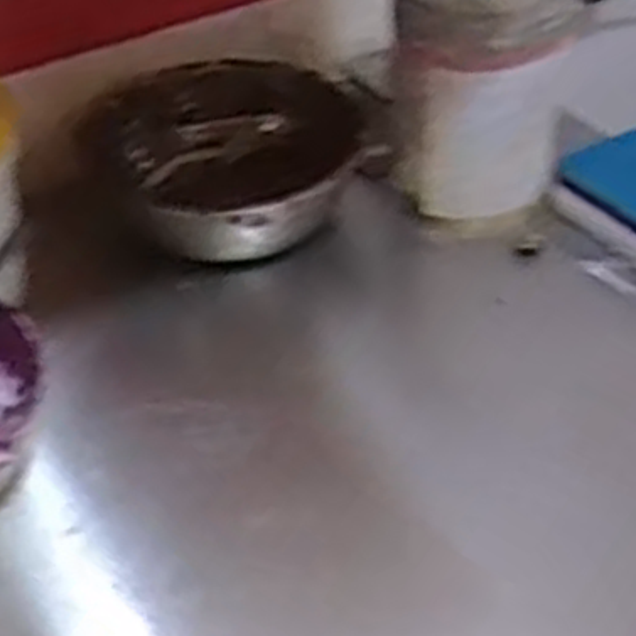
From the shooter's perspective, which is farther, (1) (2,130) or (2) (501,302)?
(2) (501,302)

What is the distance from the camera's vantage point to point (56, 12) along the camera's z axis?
1.001 metres

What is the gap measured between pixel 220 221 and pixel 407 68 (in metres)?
0.203

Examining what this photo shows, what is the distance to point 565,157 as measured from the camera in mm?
974

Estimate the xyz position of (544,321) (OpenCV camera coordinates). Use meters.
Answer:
(0.179, 0.003, 0.952)

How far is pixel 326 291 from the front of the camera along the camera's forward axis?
99.6 centimetres

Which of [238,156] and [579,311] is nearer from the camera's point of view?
[579,311]

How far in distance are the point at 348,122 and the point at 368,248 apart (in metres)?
0.112

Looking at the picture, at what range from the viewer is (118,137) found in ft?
3.329

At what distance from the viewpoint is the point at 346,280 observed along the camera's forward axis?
3.285ft

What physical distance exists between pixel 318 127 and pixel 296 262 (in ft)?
0.403

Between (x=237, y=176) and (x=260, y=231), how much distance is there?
0.178m

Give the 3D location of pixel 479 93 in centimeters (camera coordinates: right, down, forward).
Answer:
(11.7, -16.3, 88.1)

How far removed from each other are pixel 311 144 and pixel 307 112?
1.10 inches

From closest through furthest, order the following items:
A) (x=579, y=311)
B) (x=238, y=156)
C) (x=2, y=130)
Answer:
(x=2, y=130) → (x=579, y=311) → (x=238, y=156)

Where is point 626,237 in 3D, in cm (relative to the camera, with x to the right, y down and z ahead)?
(24.1, -6.3, 94.1)

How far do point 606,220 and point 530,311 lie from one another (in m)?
0.093

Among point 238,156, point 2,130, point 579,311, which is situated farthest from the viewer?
point 238,156

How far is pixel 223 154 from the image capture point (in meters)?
1.048

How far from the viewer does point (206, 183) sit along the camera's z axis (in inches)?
41.75

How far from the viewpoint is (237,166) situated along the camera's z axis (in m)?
1.051

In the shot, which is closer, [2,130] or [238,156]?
[2,130]

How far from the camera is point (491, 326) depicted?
96.7 centimetres
